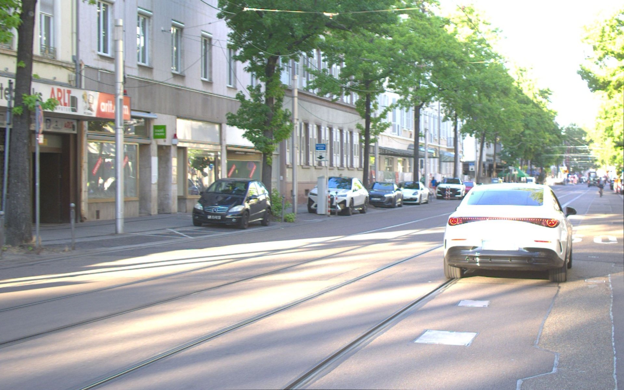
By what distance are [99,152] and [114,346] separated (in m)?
26.7

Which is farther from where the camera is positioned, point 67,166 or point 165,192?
point 165,192

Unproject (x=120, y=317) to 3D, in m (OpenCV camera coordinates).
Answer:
(-2.11, 1.39, 12.37)

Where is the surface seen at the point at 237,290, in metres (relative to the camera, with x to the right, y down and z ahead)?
(-1.01, 1.36, 15.36)

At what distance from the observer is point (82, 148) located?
35.0 m

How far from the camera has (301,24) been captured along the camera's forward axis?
37.6 meters

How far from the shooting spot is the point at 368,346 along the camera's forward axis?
1033 cm

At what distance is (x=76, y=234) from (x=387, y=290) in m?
15.6

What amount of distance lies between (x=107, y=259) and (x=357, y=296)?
27.4 feet

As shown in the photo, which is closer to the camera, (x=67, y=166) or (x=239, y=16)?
(x=67, y=166)

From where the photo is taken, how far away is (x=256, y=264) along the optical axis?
2001 centimetres

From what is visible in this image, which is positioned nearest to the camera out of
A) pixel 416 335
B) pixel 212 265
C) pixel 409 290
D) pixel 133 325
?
pixel 416 335

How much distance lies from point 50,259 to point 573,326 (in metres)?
12.8

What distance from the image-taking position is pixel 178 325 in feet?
37.8

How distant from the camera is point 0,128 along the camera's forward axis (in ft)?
99.8

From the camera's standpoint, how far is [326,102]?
6475 centimetres

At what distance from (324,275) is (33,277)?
15.2ft

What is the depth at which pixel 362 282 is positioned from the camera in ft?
54.7

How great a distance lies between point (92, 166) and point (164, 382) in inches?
1099

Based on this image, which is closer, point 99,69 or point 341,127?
point 99,69

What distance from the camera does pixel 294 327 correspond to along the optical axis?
11.4 meters

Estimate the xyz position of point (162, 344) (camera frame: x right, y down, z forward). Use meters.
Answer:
(-1.33, 1.38, 10.03)

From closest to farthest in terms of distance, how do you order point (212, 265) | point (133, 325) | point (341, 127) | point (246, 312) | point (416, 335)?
point (416, 335)
point (133, 325)
point (246, 312)
point (212, 265)
point (341, 127)
